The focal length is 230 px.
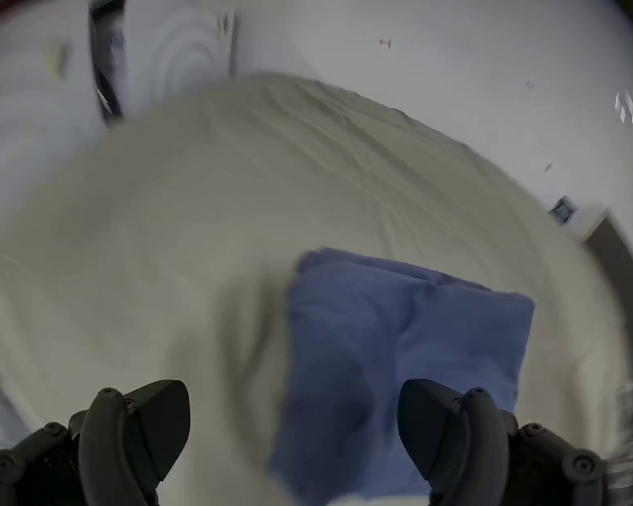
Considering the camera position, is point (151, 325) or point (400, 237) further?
point (400, 237)

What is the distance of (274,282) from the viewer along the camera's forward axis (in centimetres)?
22.8

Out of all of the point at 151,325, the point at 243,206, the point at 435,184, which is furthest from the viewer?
the point at 435,184

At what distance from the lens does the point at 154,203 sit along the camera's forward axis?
31.0 cm

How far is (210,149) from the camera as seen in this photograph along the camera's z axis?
43.1 centimetres

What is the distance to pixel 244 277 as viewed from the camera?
0.753 feet

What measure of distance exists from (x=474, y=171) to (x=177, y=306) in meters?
0.604

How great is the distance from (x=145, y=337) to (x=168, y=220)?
0.170m

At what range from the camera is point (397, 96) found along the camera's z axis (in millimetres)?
854

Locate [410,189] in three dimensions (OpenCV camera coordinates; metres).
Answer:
(0.149, -0.101, 0.344)

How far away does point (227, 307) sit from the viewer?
0.690 feet

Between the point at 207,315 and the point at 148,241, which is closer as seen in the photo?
the point at 207,315

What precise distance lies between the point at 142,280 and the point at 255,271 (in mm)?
142

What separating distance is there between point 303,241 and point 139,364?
0.222 metres

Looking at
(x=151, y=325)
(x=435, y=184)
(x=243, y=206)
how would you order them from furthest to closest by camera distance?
(x=435, y=184)
(x=243, y=206)
(x=151, y=325)

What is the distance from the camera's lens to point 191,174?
0.365m

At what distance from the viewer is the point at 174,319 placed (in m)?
0.199

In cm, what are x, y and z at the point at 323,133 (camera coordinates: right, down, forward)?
(2.0, -27.1, 48.9)

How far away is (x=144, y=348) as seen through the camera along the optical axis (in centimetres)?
17.7

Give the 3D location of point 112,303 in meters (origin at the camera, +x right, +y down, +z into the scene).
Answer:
(-0.240, 0.054, 0.200)

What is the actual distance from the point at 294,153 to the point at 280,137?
9.5 centimetres

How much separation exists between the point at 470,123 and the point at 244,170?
1.038 metres
